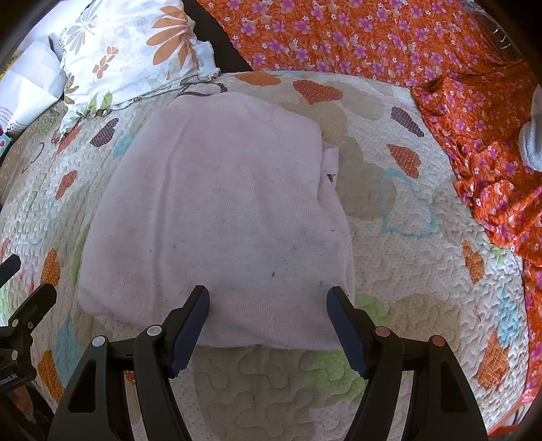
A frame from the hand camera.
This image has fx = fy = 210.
When the spot at (x=317, y=384) and the spot at (x=408, y=151) are compared by camera distance, the farther is the spot at (x=408, y=151).
When the spot at (x=156, y=310) and the spot at (x=369, y=319) are compared by camera distance, the farther is the spot at (x=156, y=310).
When the spot at (x=287, y=115) and the spot at (x=299, y=331) are compared by camera distance, the farther is the spot at (x=287, y=115).
Measured from the camera, the spot at (x=284, y=364) is 132 millimetres away.
The Euclidean distance from the spot at (x=299, y=331) to the spot at (x=408, y=151) measures 289 millimetres.
